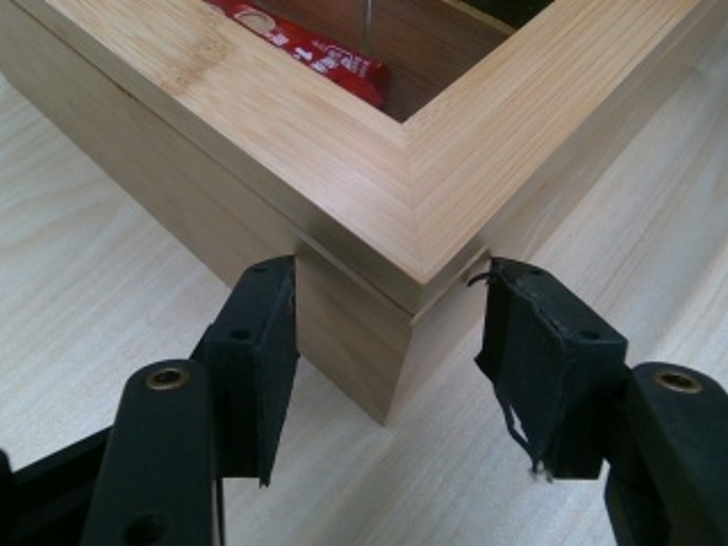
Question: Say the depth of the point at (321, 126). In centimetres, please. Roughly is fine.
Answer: 9 centimetres

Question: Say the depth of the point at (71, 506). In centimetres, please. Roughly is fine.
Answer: 6 centimetres

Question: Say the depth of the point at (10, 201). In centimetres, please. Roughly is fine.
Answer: 19 centimetres

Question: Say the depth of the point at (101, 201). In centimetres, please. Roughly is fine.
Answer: 19 centimetres

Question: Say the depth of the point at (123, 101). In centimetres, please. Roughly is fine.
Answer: 10 centimetres

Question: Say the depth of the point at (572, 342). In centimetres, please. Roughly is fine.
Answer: 7 centimetres

